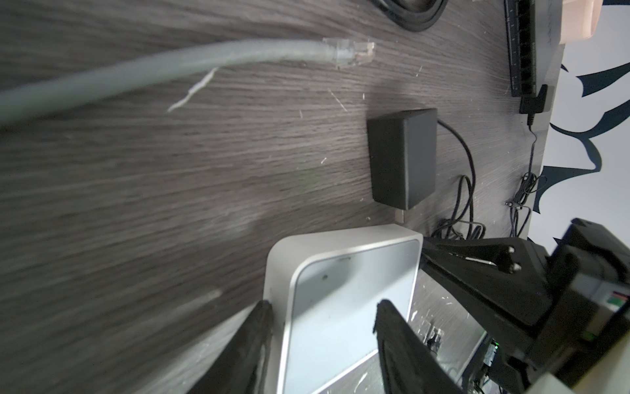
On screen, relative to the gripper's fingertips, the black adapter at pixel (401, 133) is higher.
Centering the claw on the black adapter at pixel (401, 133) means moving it 41 mm right and 61 mm up.
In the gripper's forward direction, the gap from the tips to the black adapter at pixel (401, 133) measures 51 mm.
